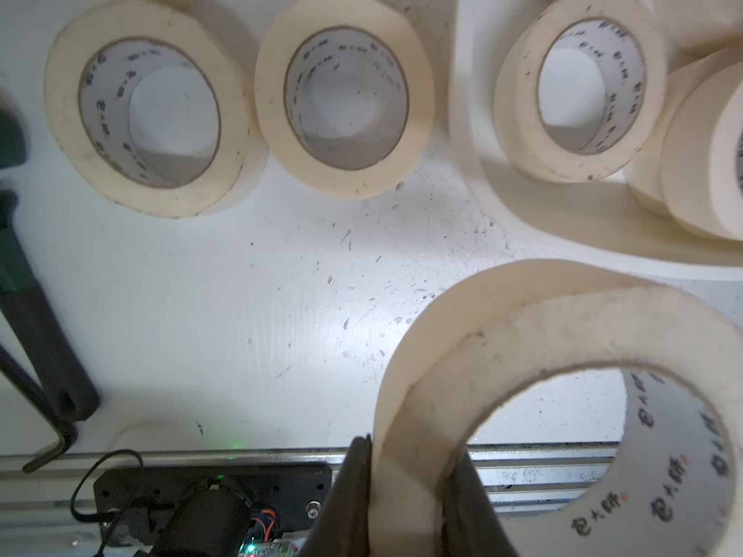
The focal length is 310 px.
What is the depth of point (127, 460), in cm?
27.2
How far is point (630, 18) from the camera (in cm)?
20.5
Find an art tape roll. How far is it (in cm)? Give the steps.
Location: (127, 41)
Endpoints: (54, 135), (250, 85)
Span in pixels = √((250 − 54)² + (135 − 85)²) = 202 px
Actual span ≈ 12.1 cm
Distance = focal length × actual span ÷ span in pixels = 310 × 12.1 ÷ 202 = 18.6 cm
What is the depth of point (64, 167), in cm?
22.3
